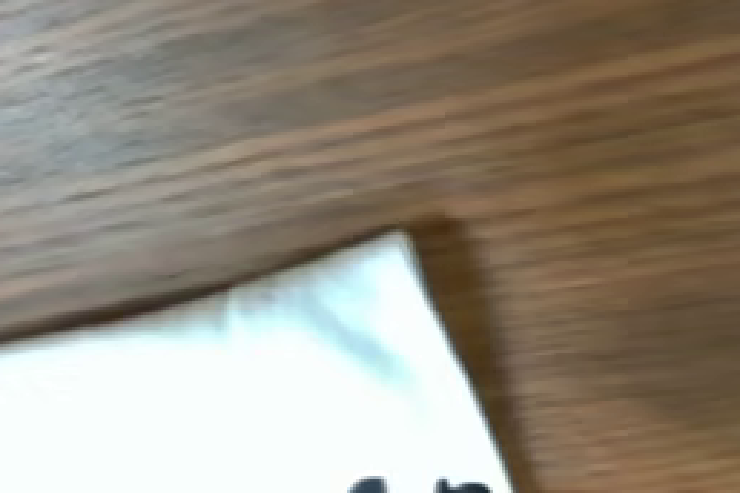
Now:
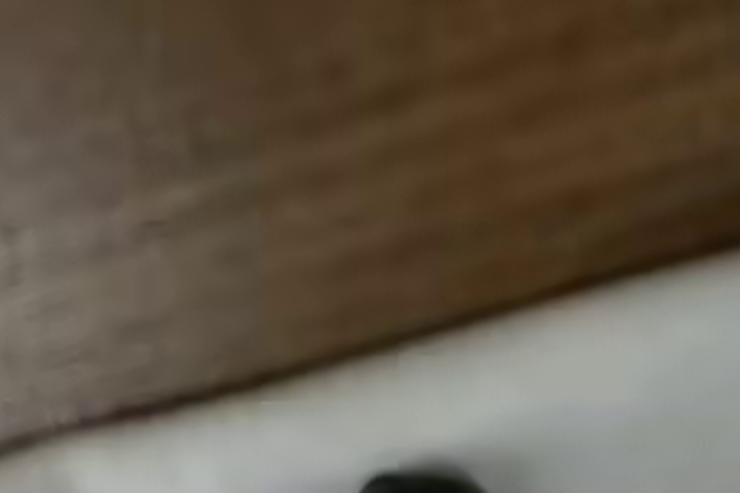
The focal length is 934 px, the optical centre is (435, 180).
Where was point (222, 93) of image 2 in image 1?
out of view
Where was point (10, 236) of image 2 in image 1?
out of view
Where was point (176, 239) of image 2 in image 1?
out of view
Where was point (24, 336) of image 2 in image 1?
out of view
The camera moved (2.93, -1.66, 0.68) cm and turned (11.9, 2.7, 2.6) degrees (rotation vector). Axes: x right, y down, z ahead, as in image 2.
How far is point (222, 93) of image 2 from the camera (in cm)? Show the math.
In image 1: out of view, so can't triangulate
Depth by eye ≈ 9.8 cm
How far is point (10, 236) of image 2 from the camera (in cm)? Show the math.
In image 1: out of view, so can't triangulate
Depth by eye ≈ 10.3 cm
